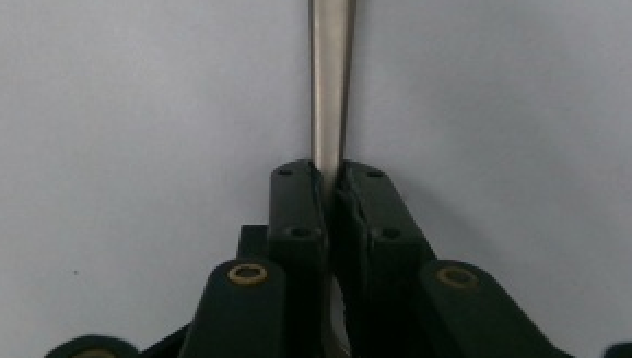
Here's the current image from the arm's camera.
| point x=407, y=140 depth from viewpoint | 4 in |
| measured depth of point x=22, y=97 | 4 in |
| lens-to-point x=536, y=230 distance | 4 in |
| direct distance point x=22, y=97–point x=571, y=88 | 5 in |
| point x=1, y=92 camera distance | 4 in |
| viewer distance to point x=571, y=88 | 4 in |
